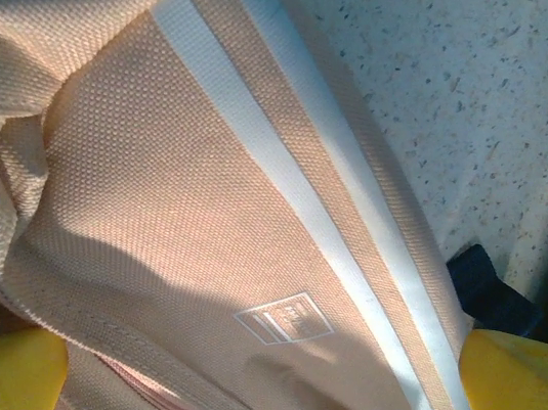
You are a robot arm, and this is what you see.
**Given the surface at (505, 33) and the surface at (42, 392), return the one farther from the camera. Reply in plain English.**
Comparing how far the surface at (505, 33) and the surface at (42, 392) are from the camera, the farther is the surface at (505, 33).

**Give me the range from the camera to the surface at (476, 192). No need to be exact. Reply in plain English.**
The scene depth at the surface at (476, 192) is 18 centimetres.

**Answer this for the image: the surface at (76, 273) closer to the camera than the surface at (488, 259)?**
yes

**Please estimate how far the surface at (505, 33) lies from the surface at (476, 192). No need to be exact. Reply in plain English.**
The estimated distance from the surface at (476, 192) to the surface at (505, 33) is 6 centimetres.

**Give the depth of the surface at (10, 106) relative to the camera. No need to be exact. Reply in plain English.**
In this image, the depth of the surface at (10, 106) is roughly 8 centimetres.

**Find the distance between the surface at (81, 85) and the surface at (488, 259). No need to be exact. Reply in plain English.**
In the real scene, the surface at (81, 85) and the surface at (488, 259) are separated by 18 centimetres, point to point.

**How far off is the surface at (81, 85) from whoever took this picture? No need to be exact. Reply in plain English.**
Relative to the camera, the surface at (81, 85) sits at a depth of 8 centimetres.

